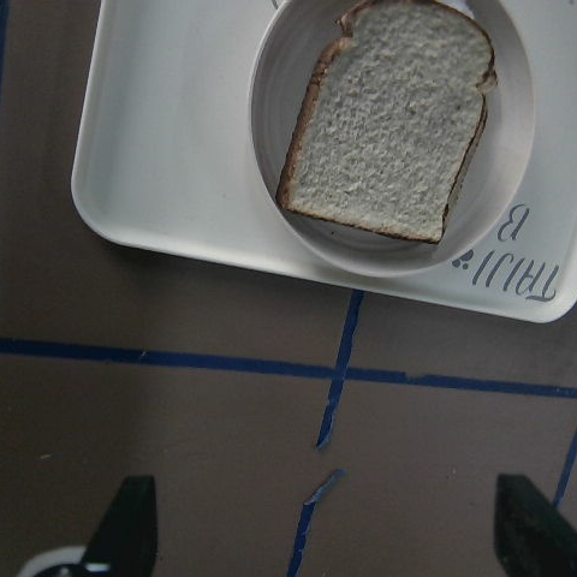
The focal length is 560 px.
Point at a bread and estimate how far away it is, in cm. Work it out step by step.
Position in the image: (392, 117)
Edge pixels: (306, 89), (478, 140)
Apparent size = sqrt((478 - 306)^2 + (140 - 89)^2) = 179 px
Physical size: about 10.8 cm
Depth = focal length * physical size / apparent size = 560 * 10.8 / 179 = 33.8 cm
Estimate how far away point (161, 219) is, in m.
0.337
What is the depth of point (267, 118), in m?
0.330
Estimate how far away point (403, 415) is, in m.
0.423
